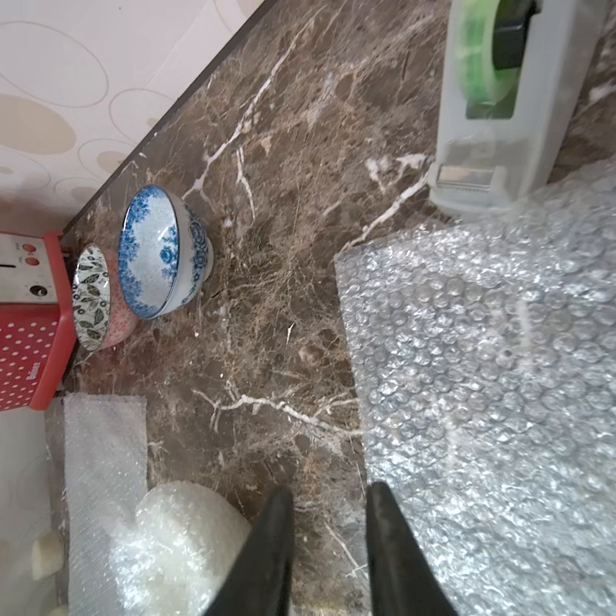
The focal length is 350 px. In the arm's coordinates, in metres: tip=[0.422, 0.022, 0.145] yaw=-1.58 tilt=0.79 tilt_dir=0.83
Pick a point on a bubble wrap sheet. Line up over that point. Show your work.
Bubble wrap sheet: pixel (589, 347)
Where the gripper would land: (467, 408)
Offset right in the image ≈ 0.057 m
Offset up in the image ≈ 0.036 m
Image right, in the arm's axes = (cos(yaw), sin(yaw)) = (cos(-1.58), sin(-1.58)) = (-0.009, -1.000)
Image up, in the arm's axes = (-sin(yaw), cos(yaw)) = (1.000, -0.009)
Move = offset right * image right + offset up * image up = 0.057 * (-0.009, -1.000) + 0.036 * (1.000, -0.009) = (0.035, -0.057) m
New position = tip + move = (0.422, 0.022) + (0.035, -0.057) = (0.457, -0.035) m
Distance to move = sqrt(0.035^2 + (-0.057)^2) = 0.067 m
Lined up to begin with (within 0.02 m)? 0.067 >= 0.02, so no
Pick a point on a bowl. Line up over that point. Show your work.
Bowl: pixel (164, 245)
Where the gripper would land: (467, 408)
Offset right in the image ≈ -0.305 m
Offset up in the image ≈ 0.120 m
Image right, in the arm's axes = (cos(yaw), sin(yaw)) = (cos(-1.58), sin(-1.58)) = (-0.009, -1.000)
Image up, in the arm's axes = (-sin(yaw), cos(yaw)) = (1.000, -0.009)
Move = offset right * image right + offset up * image up = -0.305 * (-0.009, -1.000) + 0.120 * (1.000, -0.009) = (0.123, 0.304) m
New position = tip + move = (0.422, 0.022) + (0.123, 0.304) = (0.545, 0.326) m
Distance to move = sqrt(0.123^2 + 0.304^2) = 0.328 m
Lined up to begin with (within 0.02 m)? 0.328 >= 0.02, so no
